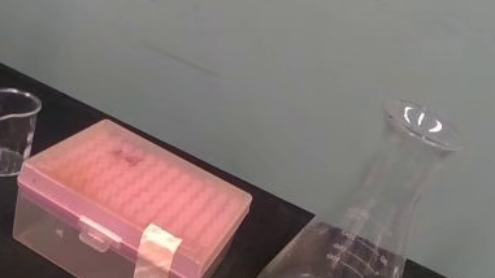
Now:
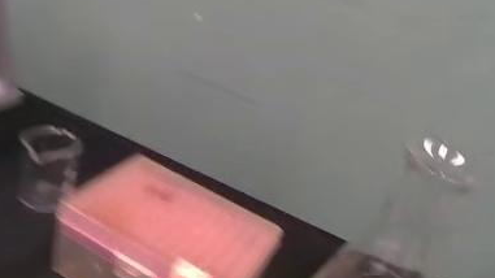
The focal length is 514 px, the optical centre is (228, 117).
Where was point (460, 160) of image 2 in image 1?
[437, 127]
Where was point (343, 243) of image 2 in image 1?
[311, 214]
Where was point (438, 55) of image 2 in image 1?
[403, 34]
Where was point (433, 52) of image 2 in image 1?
[398, 31]
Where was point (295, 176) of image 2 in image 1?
[257, 152]
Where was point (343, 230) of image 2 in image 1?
[303, 207]
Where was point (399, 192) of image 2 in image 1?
[377, 158]
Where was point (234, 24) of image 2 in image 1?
out of view
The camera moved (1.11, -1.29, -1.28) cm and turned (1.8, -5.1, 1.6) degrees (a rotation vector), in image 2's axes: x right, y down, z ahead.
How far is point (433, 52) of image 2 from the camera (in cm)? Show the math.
In image 1: (398, 31)
Lens distortion: small
With the camera's turn undone = (398, 31) rotated by (-1.8, 5.1, -1.6) degrees = (447, 39)
Parallax in x = 447 - 433 = 14 px
Pixels from centre = 447 - 228 = 219 px
Depth = (focal length * move right - pixels from centre * move ahead) / parallax = (514 * 1.11 - 219 * (-1.28)) / 14 = (570.54 - (-280.32)) / 14 = 850.86 / 14 = 60.8 cm
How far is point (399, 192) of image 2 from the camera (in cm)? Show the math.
In image 1: (377, 158)
Lens distortion: small
With the camera's turn undone = (377, 158) rotated by (-1.8, 5.1, -1.6) degrees = (430, 171)
Parallax in x = 430 - 399 = 31 px
Pixels from centre = 430 - 228 = 202 px
Depth = (focal length * move right - pixels from centre * move ahead) / parallax = (514 * 1.11 - 202 * (-1.28)) / 31 = (570.54 - (-258.56)) / 31 = 829.1 / 31 = 26.7 cm
